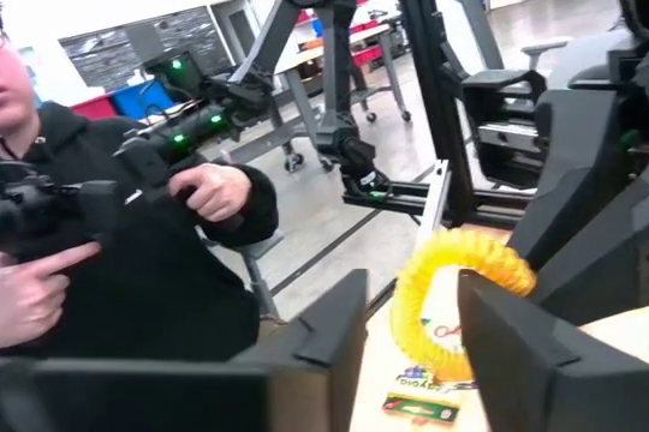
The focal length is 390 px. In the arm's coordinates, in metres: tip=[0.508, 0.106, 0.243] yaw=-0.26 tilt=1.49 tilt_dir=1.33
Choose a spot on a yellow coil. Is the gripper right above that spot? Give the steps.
Yellow coil: at (469, 250)
Spot straight below the gripper: (413, 287)
Offset right in the image ≈ 0.017 m
Offset up in the image ≈ -0.003 m
Image right, in the arm's axes = (cos(yaw), sin(yaw)) = (cos(-0.26), sin(-0.26)) = (0.966, -0.257)
Image up, in the arm's axes = (-sin(yaw), cos(yaw)) = (0.257, 0.966)
Move = offset right × image right + offset up × image up = 0.017 × (0.966, -0.257) + (-0.003) × (0.257, 0.966) = (0.016, -0.007) m
Target = tip + move = (0.508, 0.106) + (0.016, -0.007) = (0.524, 0.099) m
Length of the move = √(0.016² + (-0.007)²) = 0.017 m
Lined up (within 0.02 m)? 0.017 < 0.02, so yes
